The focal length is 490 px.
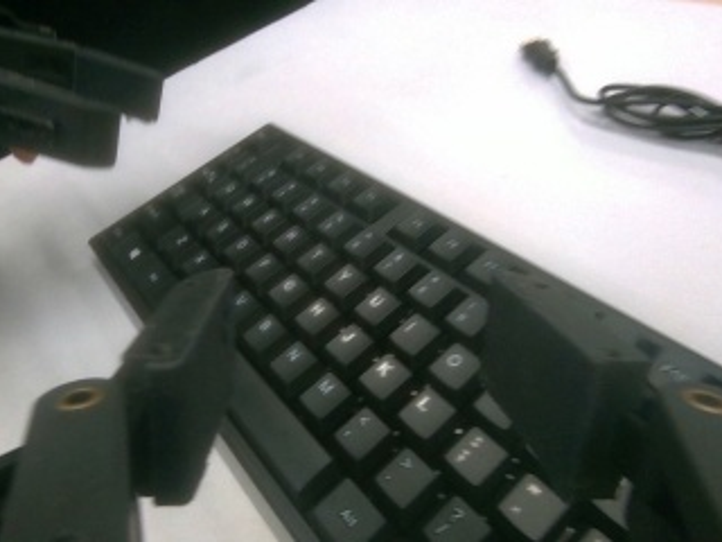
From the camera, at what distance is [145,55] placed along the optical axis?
45.5 cm

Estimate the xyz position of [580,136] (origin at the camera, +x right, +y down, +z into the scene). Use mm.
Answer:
(117, -72, 273)

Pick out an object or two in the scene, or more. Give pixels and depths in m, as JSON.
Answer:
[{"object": "keys", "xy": [357, 328], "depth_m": 0.181}, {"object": "keyboard", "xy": [335, 260], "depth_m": 0.206}]

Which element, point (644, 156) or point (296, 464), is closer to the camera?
point (296, 464)

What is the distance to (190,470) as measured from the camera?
0.071 meters

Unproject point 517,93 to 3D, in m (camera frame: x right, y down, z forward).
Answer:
(0.095, -0.109, 0.311)

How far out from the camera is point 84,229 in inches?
11.14

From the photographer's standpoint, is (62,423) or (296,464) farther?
(296,464)

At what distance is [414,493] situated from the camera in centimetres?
14.1

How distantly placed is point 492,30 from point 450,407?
31.7 centimetres

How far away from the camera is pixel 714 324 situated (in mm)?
188

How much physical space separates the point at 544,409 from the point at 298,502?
93mm

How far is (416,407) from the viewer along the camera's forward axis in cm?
15.8

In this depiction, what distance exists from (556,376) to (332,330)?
0.375 feet

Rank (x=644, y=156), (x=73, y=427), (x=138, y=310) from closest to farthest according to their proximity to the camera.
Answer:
(x=73, y=427), (x=138, y=310), (x=644, y=156)

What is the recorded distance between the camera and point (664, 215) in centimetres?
22.7

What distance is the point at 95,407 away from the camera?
0.061 m

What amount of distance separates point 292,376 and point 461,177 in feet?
0.485
